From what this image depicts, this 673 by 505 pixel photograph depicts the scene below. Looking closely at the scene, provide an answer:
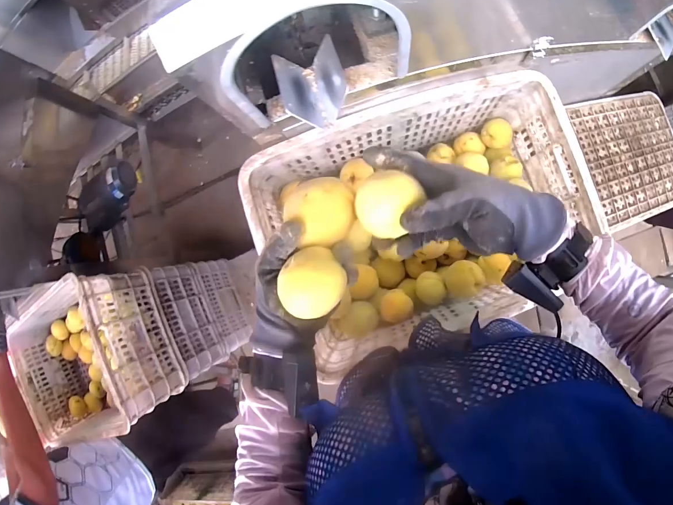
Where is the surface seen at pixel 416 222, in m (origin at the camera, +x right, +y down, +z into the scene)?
(0.068, -0.026, 0.293)

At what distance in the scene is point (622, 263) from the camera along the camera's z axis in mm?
257

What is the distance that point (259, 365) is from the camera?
1.187 feet

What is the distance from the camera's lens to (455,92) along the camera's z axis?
48.2 cm

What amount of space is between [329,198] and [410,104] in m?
0.254

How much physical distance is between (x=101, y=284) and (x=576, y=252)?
92.3 cm

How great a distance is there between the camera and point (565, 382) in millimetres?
206

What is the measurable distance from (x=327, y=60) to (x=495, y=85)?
27.4cm

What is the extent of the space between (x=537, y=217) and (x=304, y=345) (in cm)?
26.1

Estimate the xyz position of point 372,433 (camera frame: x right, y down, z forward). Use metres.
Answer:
(0.022, 0.138, 0.243)

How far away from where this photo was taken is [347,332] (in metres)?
0.699

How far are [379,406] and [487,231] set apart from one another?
0.184 m

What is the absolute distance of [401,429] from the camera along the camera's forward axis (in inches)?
9.02

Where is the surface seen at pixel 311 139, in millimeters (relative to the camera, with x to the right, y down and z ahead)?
(-43, -169, 513)

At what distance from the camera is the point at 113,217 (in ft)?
3.629

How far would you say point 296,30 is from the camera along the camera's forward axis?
398 millimetres

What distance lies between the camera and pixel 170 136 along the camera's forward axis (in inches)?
60.57

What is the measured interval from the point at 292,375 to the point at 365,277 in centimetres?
35.3
